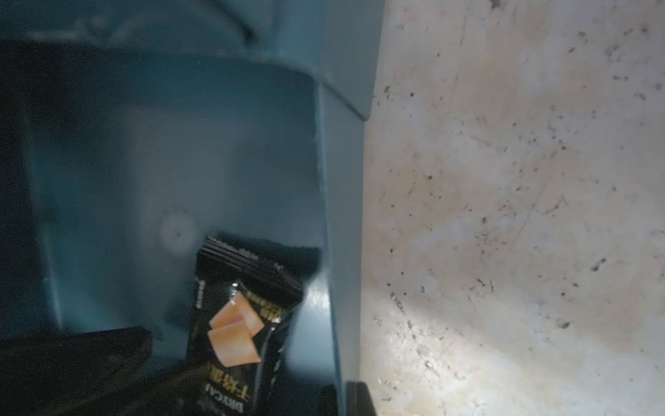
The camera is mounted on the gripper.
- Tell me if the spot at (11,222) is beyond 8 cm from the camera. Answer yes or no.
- yes
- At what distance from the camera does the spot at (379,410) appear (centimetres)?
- 13.8 cm
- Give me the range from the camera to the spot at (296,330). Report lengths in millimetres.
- 139 mm
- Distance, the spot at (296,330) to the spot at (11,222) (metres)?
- 0.150 m
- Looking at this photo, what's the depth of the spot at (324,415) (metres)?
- 0.076 m
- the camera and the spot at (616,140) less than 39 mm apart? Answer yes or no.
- no
